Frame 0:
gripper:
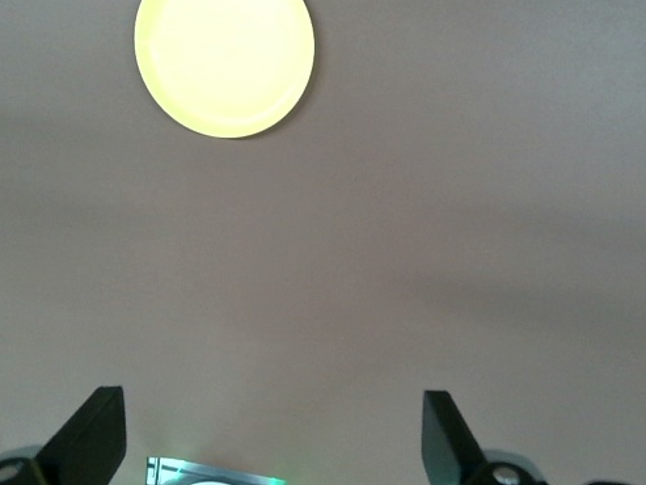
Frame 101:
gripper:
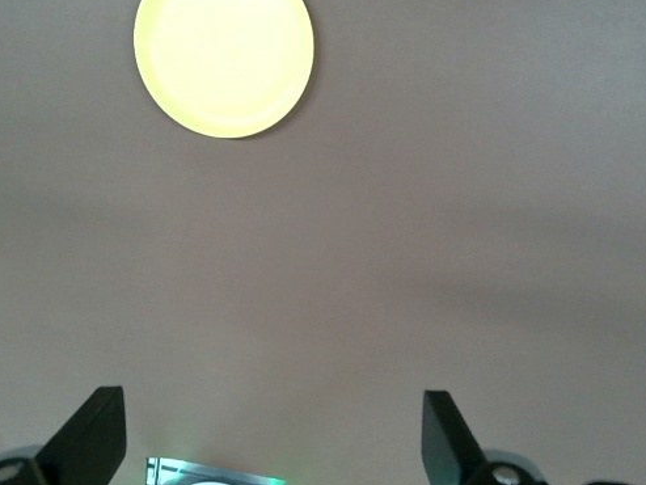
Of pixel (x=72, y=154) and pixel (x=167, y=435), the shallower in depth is pixel (x=72, y=154).
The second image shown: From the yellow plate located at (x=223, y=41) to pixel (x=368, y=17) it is 0.152 m.
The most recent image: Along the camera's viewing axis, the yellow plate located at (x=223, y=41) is 0.515 m out.
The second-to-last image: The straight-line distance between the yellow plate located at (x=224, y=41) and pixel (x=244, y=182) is 0.153 m.
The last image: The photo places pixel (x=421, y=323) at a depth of 0.625 m.
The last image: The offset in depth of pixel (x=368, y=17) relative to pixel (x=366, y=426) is -0.176 m.
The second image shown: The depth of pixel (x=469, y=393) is 0.658 m.
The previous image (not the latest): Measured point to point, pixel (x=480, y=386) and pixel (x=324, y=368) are 0.199 m apart.
